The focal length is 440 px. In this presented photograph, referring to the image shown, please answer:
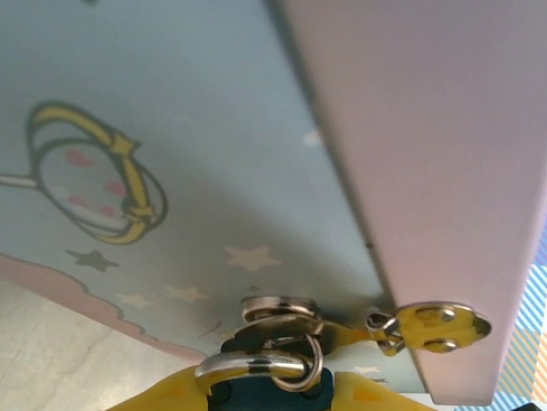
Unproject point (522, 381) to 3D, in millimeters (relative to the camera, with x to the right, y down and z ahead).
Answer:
(331, 233, 567)

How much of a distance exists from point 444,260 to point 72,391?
0.113 metres

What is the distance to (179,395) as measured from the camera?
76 millimetres

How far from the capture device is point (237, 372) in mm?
73

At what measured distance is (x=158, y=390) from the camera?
0.258ft

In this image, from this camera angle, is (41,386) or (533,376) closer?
(41,386)

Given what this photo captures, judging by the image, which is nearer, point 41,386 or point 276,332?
point 276,332

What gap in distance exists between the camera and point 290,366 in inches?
2.87

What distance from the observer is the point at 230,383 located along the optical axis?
0.259ft

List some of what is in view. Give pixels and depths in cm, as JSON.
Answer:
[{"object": "padlock", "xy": [266, 397], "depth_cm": 7.8}]

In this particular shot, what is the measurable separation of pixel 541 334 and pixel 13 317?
641mm

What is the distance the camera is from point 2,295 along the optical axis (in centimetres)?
10.3

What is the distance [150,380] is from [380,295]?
11.3 centimetres

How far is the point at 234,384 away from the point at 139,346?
7.7cm

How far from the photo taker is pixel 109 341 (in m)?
0.133

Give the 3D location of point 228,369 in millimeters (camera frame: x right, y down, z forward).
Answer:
(-8, 28, 73)

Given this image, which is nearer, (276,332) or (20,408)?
(276,332)

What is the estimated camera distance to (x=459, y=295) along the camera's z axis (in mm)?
66
